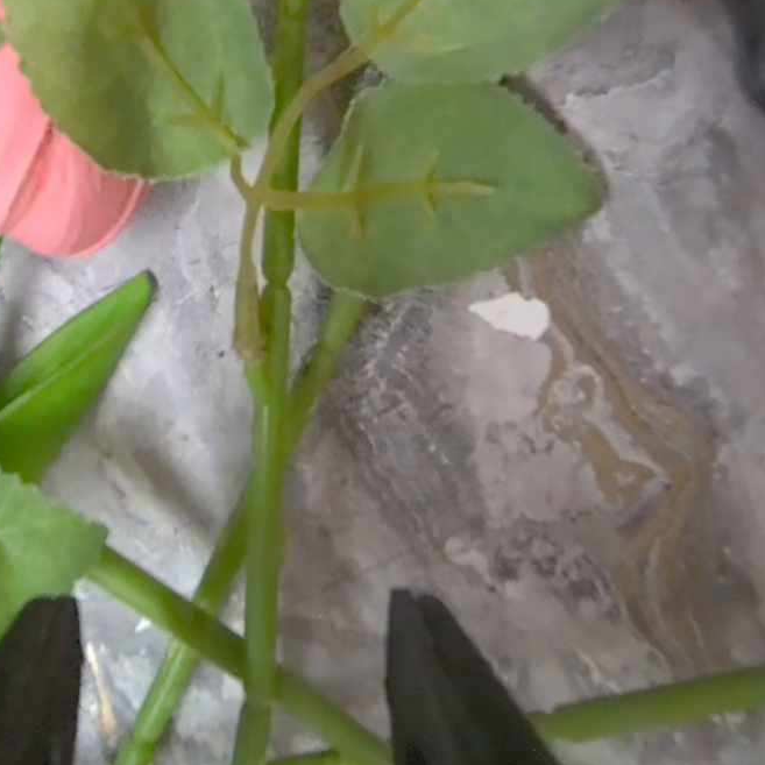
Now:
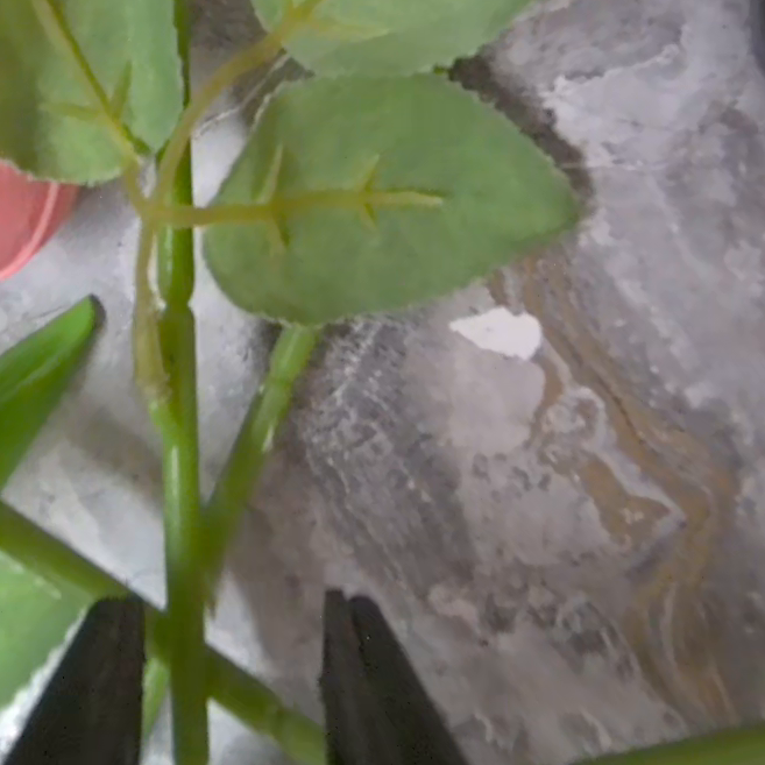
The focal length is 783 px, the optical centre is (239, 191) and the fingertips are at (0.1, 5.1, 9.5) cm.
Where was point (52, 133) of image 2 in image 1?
[164, 141]
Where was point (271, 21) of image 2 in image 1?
[359, 37]
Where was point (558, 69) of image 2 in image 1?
[569, 86]
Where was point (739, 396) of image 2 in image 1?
[718, 375]
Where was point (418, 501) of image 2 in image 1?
[438, 462]
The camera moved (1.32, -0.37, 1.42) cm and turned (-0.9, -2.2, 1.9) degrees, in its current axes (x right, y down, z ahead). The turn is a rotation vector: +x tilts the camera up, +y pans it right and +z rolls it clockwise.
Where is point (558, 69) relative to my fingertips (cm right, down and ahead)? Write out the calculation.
In image 1: (569, 86)
Lens distortion: small
With the camera's turn undone = (569, 86) rotated by (0.9, 2.2, -1.9) degrees = (602, 60)
Shift in x = 602 - 558 = 44 px
Pixels from centre = 602 - 239 = 363 px
Depth = (focal length × move right - pixels from centre × move ahead) / shift = (783 × 1.32 - 363 × 1.42) / 44 = (1033.56 - 515.46) / 44 = 518.1 / 44 = 11.8 cm
Right of the camera = (x - centre x) × depth / focal length = (558 - 239) × 11.8 / 783 = 4.8 cm
Down from the camera = (y - centre y) × depth / focal length = (69 - 191) × 11.8 / 783 = -1.8 cm
Offset = (right, down, depth) - fingertips = (4.8, -1.8, 11.8) - (0.1, 5.1, 9.5) = (4.7, -6.9, 2.3) cm
Would the fingertips close on that exact spot? no
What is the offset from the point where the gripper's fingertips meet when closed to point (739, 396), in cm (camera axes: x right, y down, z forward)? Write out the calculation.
In image 1: (718, 375)
Lens distortion: small
With the camera's turn undone = (718, 375) rotated by (0.9, 2.2, -1.9) degrees = (764, 350)
Shift in y = 350 - 396 = -46 px
Pixels from centre = 350 - 191 = 159 px
Depth = (focal length × move down - pixels from centre × move ahead) / shift = (783 × (-0.37) - 159 × 1.42) / (-46) = (-289.71 - 225.78) / (-46) = -515.49 / (-46) = 11.2 cm
Right of the camera ≈ 7.2 cm
Down from the camera ≈ 2.7 cm
Offset = (right, down, depth) - fingertips = (7.2, 2.7, 11.2) - (0.1, 5.1, 9.5) = (7.1, -2.4, 1.7) cm
Would the fingertips close on that exact spot? no
